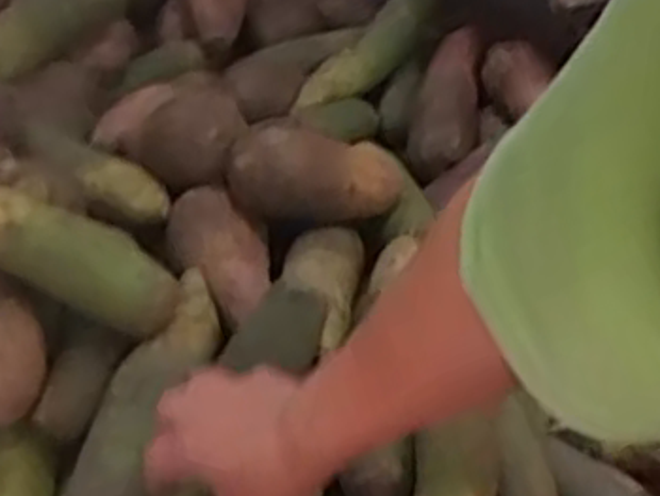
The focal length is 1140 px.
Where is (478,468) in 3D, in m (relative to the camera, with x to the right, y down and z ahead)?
(0.088, 0.131, 0.663)

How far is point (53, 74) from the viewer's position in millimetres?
1107

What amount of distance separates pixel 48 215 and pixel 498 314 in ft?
1.538

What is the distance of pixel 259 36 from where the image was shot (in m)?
1.294

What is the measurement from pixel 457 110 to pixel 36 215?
0.521m

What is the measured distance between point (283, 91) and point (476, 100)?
0.645ft

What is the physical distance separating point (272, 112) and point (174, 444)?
61.9cm

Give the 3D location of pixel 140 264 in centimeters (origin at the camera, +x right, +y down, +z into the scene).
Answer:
(-12.2, 1.2, 75.0)

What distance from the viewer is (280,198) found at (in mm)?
864

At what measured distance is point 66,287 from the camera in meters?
0.740

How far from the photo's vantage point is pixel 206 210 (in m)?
0.869

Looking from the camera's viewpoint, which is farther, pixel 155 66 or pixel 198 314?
pixel 155 66

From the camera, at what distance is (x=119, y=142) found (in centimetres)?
101.1

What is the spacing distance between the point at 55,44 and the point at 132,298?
1.669 ft

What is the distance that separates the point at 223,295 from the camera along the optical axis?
79.9cm

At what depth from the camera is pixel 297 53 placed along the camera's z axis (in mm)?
1225

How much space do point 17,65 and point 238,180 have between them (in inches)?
15.33

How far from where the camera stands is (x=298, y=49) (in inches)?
48.54

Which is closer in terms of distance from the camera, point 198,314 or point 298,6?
point 198,314

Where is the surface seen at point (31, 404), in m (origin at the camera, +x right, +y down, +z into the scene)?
(-0.191, 0.101, 0.737)
